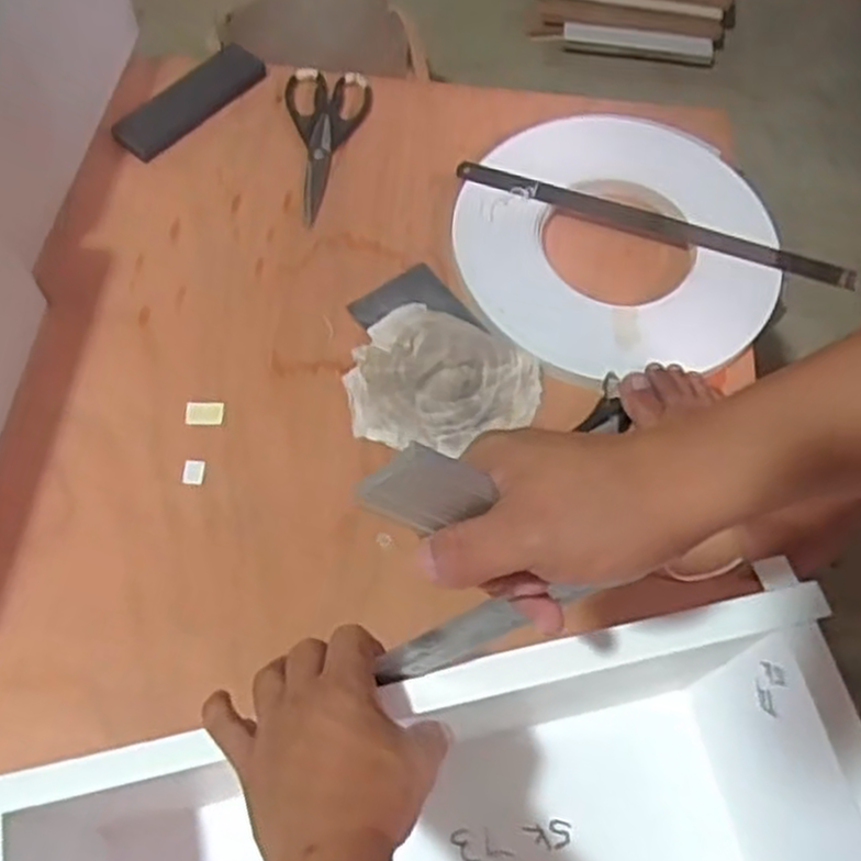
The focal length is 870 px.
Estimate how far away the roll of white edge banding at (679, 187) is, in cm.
90.8
